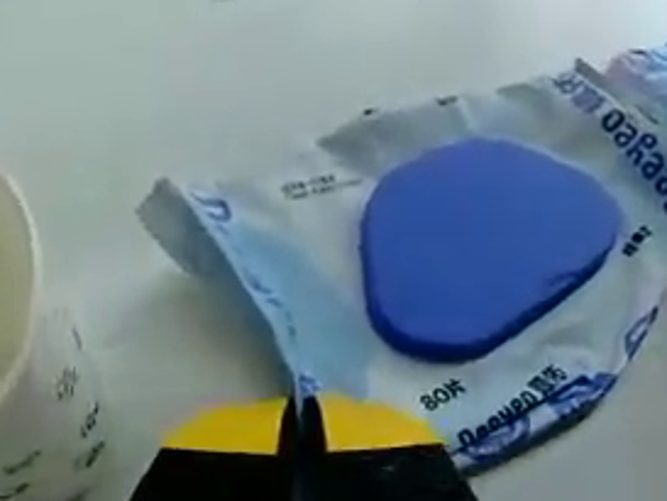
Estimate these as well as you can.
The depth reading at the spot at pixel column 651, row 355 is 16.0 centimeters.
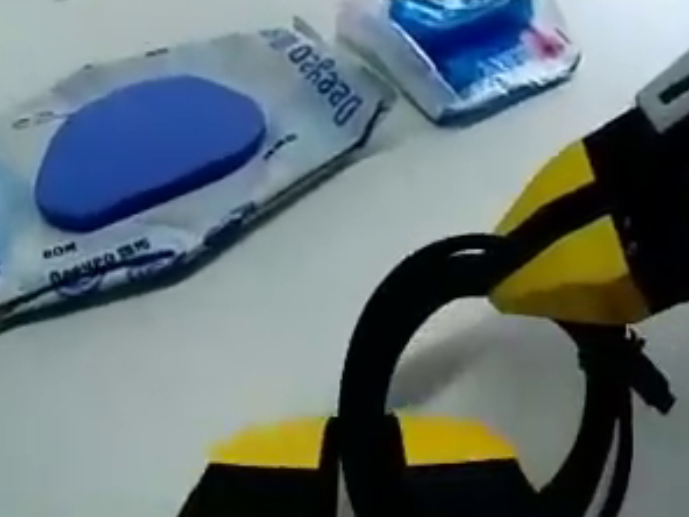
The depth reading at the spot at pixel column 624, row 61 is 30.4 centimeters.
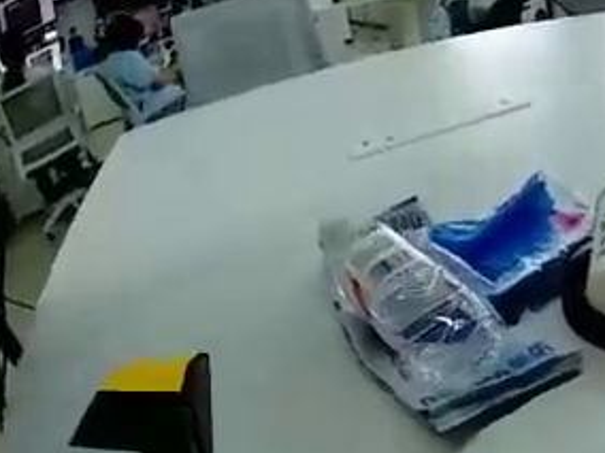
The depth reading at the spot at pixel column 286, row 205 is 52.4 centimeters.
